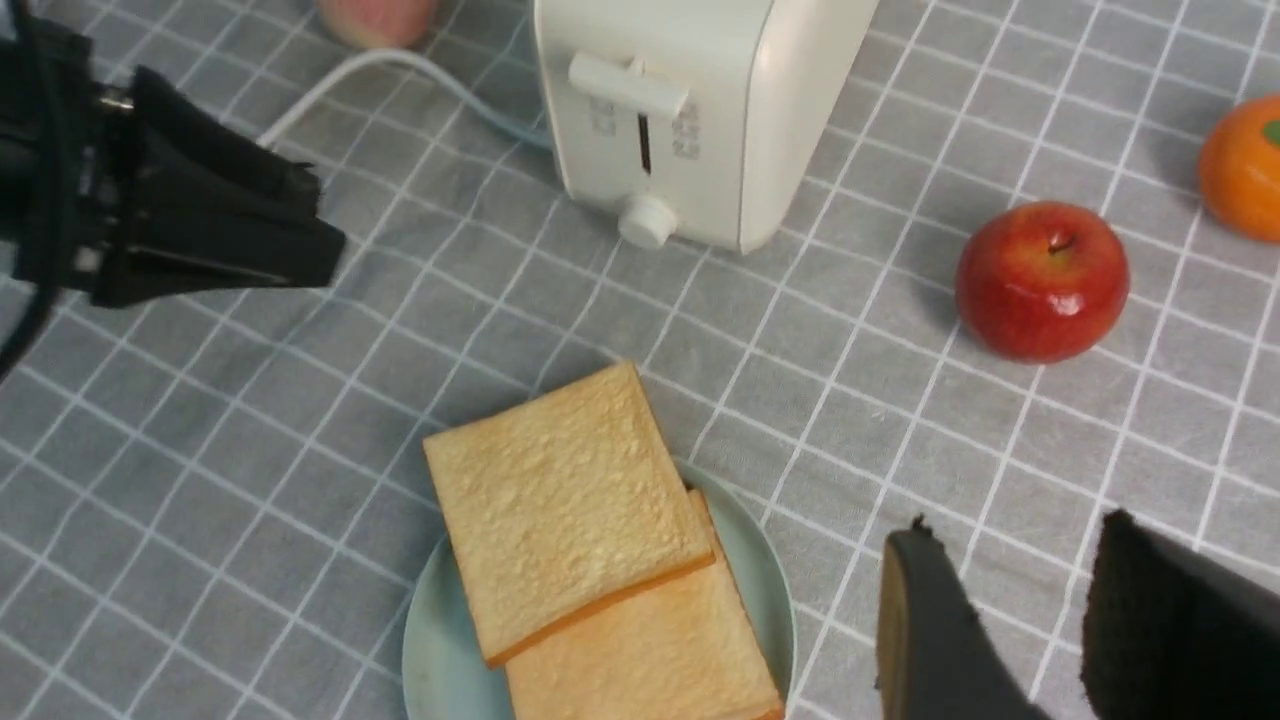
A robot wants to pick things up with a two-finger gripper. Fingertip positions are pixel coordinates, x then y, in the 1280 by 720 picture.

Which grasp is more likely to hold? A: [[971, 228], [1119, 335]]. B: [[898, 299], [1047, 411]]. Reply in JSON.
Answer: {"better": "A", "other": "misses"}

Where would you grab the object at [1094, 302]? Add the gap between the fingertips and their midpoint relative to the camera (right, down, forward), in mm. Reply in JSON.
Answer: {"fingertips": [[954, 248], [1121, 331]], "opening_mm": 90, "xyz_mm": [191, -45, 462]}

